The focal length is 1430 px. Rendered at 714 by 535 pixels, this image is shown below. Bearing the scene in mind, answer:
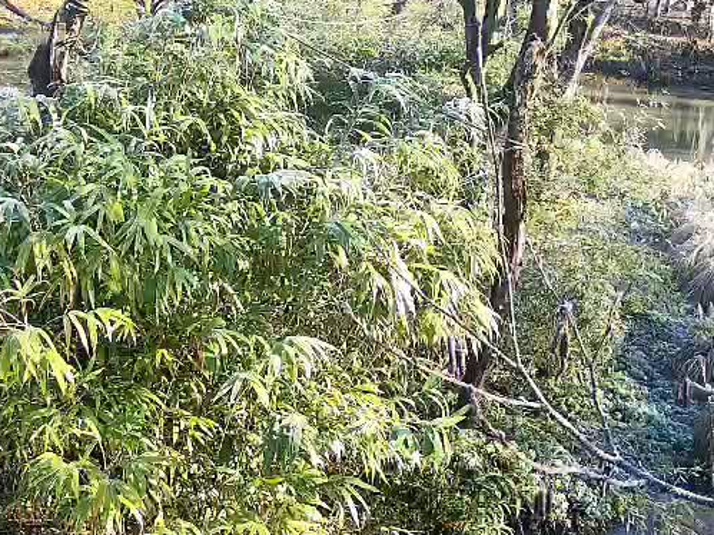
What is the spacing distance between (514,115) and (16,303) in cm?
277

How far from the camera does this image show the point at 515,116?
7.14 meters

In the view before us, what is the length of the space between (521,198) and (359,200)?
1748mm

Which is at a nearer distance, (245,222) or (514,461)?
(245,222)

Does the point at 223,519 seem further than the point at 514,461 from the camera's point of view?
No

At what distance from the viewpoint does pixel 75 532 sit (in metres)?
6.02

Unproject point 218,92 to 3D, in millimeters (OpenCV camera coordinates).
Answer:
(-600, -756, 6125)

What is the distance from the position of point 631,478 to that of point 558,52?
4.80 metres

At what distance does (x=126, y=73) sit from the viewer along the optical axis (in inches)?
251

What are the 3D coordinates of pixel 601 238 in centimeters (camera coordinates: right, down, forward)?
(140, -17, 823)

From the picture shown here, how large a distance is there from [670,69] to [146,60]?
13776mm

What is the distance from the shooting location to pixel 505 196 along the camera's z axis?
7276 millimetres

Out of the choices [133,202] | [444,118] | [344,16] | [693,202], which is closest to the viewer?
[133,202]

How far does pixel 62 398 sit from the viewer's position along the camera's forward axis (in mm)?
5707

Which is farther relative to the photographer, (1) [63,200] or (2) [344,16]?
(2) [344,16]

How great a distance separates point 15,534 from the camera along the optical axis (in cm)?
629

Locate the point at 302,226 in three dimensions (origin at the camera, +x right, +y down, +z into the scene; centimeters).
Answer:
(-22, -17, 584)

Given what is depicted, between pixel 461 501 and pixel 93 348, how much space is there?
2241mm

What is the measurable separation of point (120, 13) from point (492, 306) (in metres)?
5.42

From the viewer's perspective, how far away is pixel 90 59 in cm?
686

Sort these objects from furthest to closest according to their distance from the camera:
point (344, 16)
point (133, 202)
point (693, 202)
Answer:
point (693, 202) → point (344, 16) → point (133, 202)

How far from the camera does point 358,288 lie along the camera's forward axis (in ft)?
19.1

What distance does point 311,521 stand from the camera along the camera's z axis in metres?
6.26
